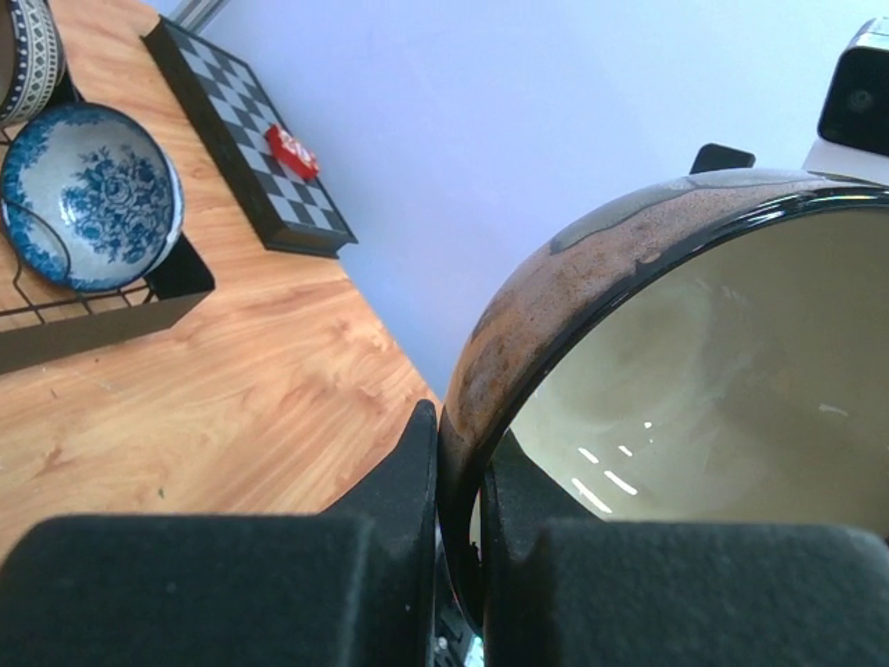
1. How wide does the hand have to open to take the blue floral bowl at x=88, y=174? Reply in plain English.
The blue floral bowl at x=88, y=174: about 11.3 cm.
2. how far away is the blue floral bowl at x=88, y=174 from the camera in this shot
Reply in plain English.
Depth: 41.5 cm.
